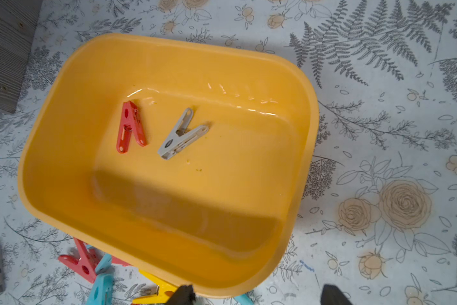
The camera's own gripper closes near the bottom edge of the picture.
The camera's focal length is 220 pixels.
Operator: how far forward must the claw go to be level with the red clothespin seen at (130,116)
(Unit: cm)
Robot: ~18 centimeters.
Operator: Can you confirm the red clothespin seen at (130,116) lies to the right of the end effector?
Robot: No.
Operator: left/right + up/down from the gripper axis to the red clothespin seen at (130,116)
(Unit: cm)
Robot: 14 centimeters to the left; 3 centimeters up.
